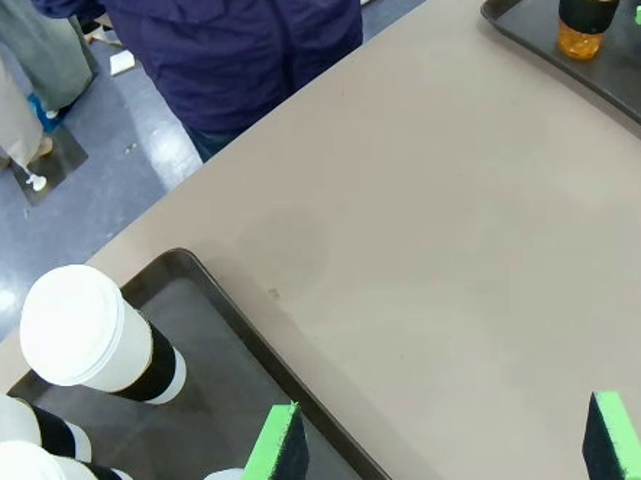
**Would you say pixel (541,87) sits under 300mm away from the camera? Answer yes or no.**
No

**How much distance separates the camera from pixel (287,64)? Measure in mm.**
687mm

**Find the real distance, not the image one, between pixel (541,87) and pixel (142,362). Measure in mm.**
535mm

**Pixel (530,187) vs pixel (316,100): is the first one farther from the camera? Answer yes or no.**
No

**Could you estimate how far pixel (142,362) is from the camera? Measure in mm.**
396mm

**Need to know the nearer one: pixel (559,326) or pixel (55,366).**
Pixel (55,366)

